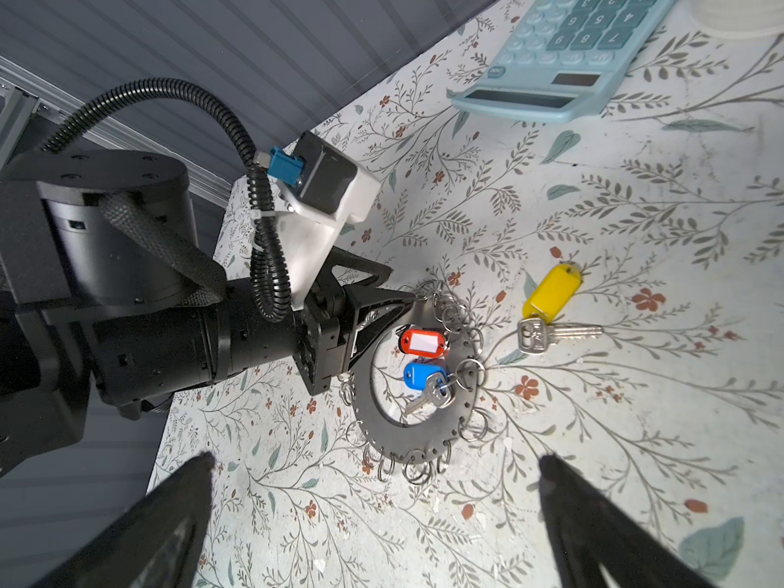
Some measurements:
Operator: If columns are counted from the image's left edge, is the red-tagged key @ (424, 344)'s column number minus the yellow-tagged key @ (561, 282)'s negative or positive?
Robot: Negative
Operator: Sweeping the gripper from the image's right edge toward its left edge, which object does it meet first, the red-tagged key @ (424, 344) or the yellow-tagged key @ (561, 282)?
Robot: The yellow-tagged key
